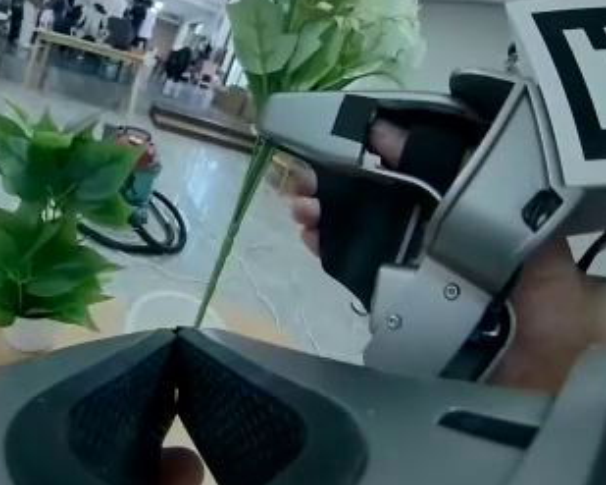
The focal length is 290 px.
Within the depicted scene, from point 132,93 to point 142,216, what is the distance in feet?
7.206

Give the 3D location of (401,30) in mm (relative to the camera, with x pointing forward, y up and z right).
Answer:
(154, 114, 65)

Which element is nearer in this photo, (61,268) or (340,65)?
(340,65)

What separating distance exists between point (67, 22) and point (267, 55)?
349.2 centimetres

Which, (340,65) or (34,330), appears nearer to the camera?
(340,65)

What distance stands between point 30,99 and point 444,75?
4188 millimetres

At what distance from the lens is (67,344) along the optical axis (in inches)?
12.82

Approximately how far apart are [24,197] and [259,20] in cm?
24.2

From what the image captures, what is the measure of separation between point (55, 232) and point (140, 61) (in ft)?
10.004

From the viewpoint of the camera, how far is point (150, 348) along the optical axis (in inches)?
3.38

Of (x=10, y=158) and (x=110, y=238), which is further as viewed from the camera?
(x=110, y=238)

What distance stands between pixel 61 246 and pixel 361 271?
0.271 metres

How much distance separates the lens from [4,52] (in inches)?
71.75

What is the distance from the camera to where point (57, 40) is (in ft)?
5.643

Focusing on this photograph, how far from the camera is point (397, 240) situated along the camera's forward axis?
0.454ft

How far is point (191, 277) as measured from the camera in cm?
128.8

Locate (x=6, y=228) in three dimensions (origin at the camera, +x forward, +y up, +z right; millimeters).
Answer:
(188, 0, -271)

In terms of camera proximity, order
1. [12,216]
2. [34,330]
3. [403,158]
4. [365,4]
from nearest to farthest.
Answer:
1. [403,158]
2. [365,4]
3. [12,216]
4. [34,330]

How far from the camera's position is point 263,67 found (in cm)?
15.7

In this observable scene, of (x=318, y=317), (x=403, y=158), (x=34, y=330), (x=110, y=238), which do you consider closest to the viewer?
(x=403, y=158)

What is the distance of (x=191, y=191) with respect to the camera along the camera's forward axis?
6.524 ft

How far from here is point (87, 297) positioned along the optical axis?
271 millimetres

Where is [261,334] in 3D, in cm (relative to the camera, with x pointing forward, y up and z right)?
(58.1, -17.8, -7.1)
